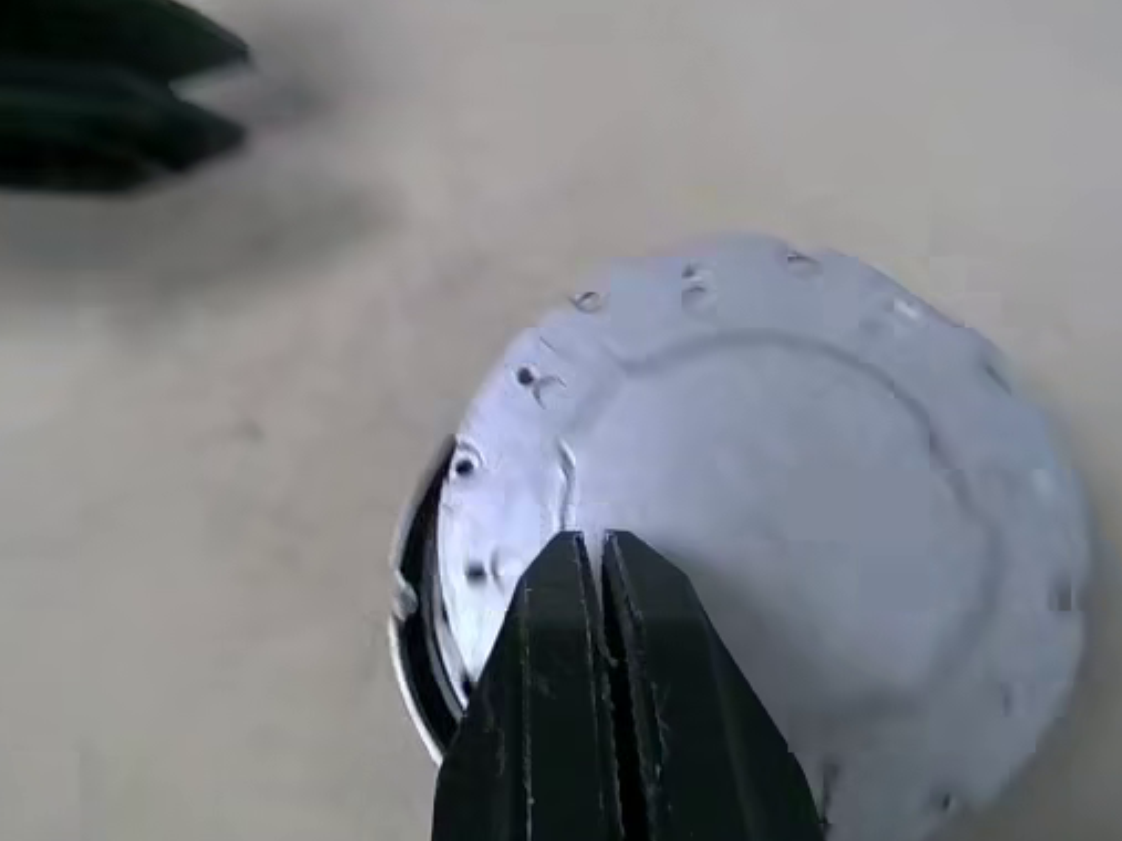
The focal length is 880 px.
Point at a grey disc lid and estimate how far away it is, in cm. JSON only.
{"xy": [749, 401], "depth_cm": 10.8}
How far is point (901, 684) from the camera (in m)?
0.097
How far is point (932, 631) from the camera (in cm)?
9.8
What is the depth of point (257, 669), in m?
0.174
